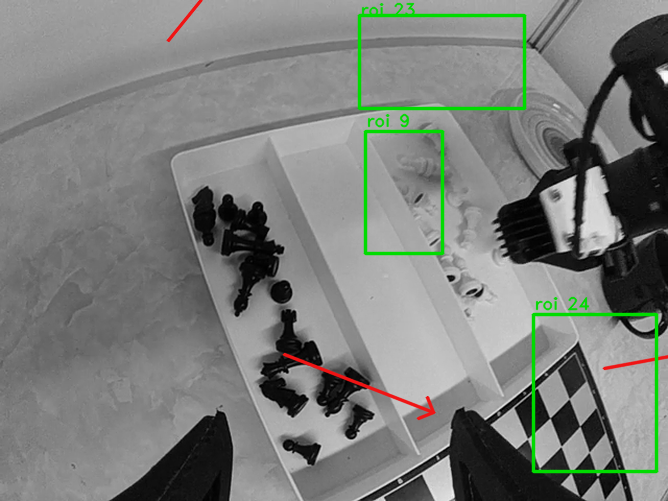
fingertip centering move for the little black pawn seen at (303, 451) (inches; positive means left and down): 1, 5
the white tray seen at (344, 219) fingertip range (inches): 9
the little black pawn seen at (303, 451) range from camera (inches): 9
